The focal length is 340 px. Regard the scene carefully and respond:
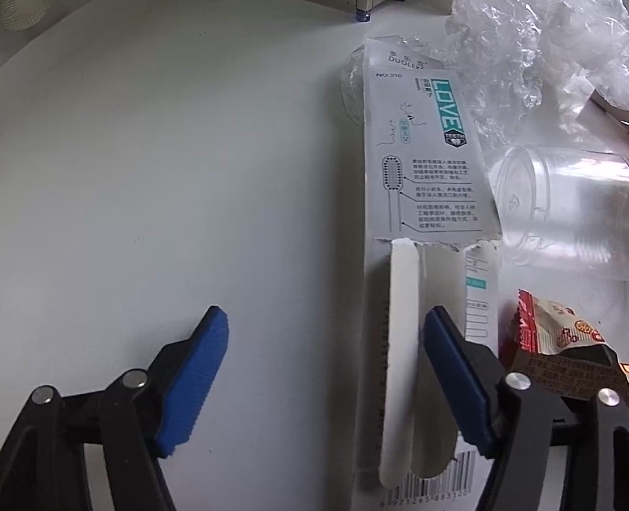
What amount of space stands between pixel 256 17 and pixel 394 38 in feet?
0.43

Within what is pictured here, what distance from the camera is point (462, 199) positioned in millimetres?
112

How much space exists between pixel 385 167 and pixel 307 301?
0.06m

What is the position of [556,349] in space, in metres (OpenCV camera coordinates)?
(0.084, 0.035, 0.095)

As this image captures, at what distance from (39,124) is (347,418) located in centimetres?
27.3

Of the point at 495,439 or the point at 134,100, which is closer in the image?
the point at 495,439

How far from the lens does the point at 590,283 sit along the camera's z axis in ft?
0.43

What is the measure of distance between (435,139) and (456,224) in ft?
0.14

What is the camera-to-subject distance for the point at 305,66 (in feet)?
0.64

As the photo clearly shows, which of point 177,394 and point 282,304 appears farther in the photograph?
point 282,304

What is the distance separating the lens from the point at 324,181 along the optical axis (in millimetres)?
155

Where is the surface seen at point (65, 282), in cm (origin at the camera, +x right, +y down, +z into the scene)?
(-11.8, 1.6, 13.1)

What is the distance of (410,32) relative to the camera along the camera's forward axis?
0.22 metres

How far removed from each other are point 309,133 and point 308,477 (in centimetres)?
15.6

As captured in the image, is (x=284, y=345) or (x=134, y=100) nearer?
(x=284, y=345)

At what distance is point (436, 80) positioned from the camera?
14.6cm

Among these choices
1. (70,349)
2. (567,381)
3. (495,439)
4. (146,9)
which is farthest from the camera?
(146,9)

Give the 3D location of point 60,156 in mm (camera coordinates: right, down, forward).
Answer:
(-162, -58, 165)

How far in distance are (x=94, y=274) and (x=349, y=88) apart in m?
0.16

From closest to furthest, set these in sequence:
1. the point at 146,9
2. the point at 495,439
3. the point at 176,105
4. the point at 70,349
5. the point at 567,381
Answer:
the point at 495,439
the point at 567,381
the point at 70,349
the point at 176,105
the point at 146,9

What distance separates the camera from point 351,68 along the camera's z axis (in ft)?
0.57

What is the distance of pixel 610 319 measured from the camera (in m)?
0.12

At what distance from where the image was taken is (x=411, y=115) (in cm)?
13.7
